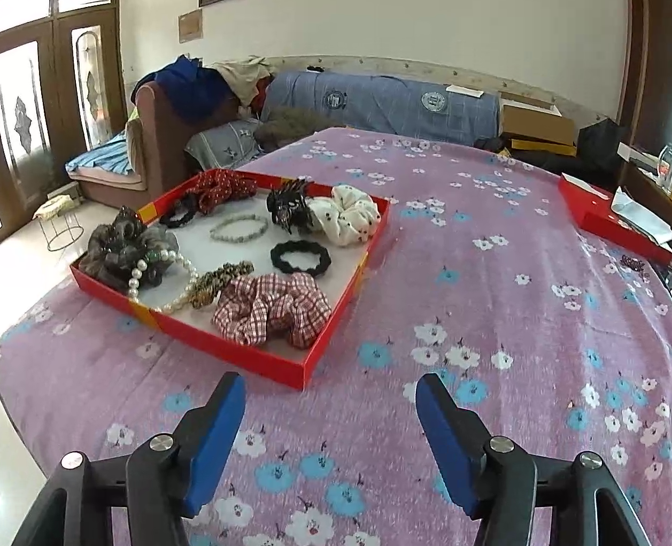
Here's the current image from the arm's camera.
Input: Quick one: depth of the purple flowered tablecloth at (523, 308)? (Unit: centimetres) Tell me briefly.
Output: 28.5 centimetres, roughly.
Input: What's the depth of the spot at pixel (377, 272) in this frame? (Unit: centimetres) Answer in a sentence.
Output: Its depth is about 31.8 centimetres.
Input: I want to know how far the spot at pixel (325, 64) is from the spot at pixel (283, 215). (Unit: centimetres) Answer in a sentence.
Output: It's about 203.9 centimetres.
